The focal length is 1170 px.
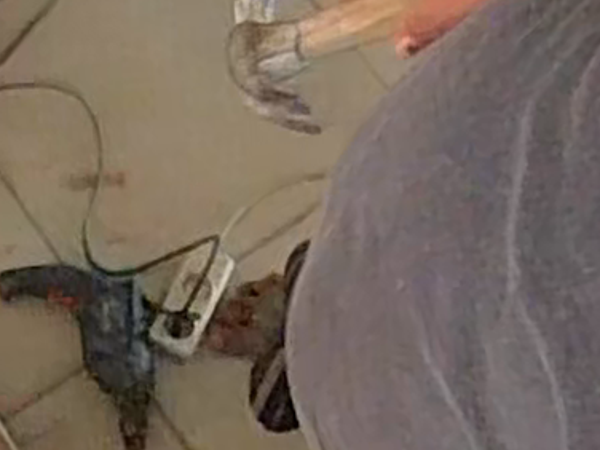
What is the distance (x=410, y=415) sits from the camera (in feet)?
1.24

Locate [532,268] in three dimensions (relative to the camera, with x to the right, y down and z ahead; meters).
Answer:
(0.062, 0.012, 0.327)

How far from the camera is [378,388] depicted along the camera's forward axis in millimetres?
391

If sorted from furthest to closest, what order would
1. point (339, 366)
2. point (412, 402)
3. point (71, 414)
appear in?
point (71, 414) → point (339, 366) → point (412, 402)

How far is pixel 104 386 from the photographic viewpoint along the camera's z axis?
139.4cm

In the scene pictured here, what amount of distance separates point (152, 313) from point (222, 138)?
26.0cm

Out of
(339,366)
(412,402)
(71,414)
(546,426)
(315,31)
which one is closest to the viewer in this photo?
(546,426)

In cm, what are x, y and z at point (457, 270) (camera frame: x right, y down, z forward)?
(4.7, 1.4, 36.0)

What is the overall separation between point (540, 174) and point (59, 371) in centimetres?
112.0

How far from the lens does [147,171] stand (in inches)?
59.46

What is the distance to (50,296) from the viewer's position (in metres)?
1.42

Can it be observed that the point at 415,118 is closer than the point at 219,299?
Yes

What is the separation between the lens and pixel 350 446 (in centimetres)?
40.9

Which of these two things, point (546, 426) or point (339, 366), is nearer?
point (546, 426)

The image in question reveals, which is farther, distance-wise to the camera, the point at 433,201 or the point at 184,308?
the point at 184,308

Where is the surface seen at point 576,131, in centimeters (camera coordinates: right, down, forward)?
(7.5, -2.6, 33.0)

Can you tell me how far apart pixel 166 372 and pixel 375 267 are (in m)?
1.05

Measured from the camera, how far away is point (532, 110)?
35.0cm

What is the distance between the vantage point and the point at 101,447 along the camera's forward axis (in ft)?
4.52

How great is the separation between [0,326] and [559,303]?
1156mm

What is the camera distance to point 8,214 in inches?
61.38

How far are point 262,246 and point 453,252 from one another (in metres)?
1.13

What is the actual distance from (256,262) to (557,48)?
3.749 ft
